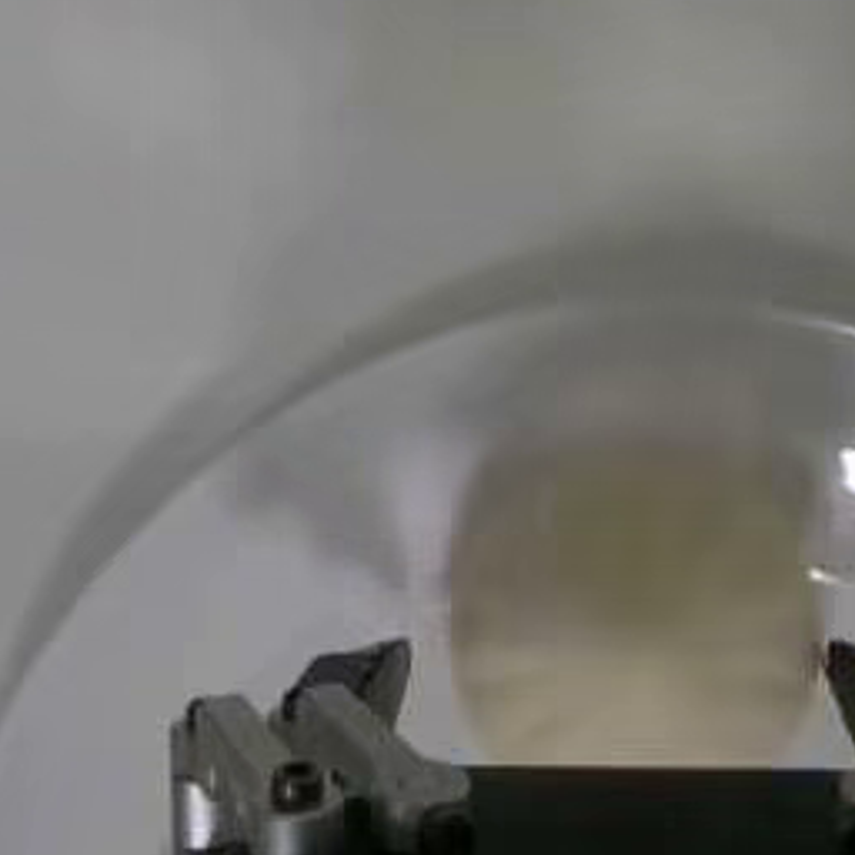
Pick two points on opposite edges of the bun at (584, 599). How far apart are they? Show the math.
Physical size ≈ 8.5 cm
Endpoints: (449, 599), (819, 599)
Apparent size = 819 - 449 = 370 px
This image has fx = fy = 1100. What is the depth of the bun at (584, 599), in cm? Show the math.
Depth = focal length × physical size / apparent size = 1100 × 8.5 / 370 = 25.3 cm
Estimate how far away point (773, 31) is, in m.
0.271
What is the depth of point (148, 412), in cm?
25.8
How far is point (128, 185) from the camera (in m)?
0.263
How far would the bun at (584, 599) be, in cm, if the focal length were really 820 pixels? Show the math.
Depth = focal length × physical size / apparent size = 820 × 8.5 / 370 = 18.8 cm
